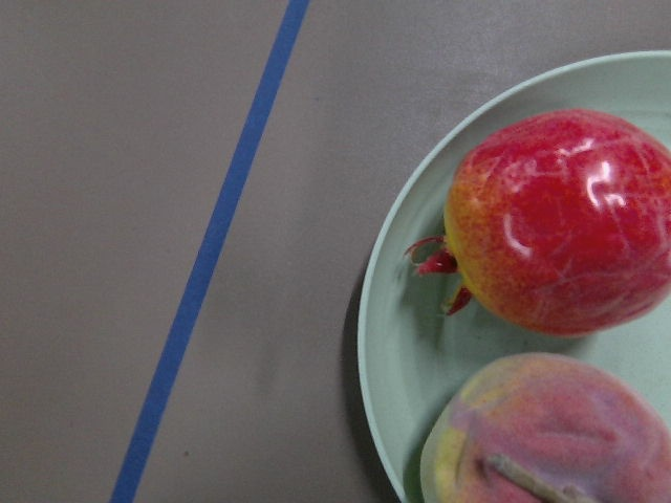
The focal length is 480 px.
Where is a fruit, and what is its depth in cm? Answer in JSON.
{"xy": [558, 215], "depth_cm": 15.2}
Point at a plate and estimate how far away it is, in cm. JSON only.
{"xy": [417, 353], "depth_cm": 20.6}
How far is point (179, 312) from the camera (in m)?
0.223
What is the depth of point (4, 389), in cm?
22.2
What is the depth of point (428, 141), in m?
0.229
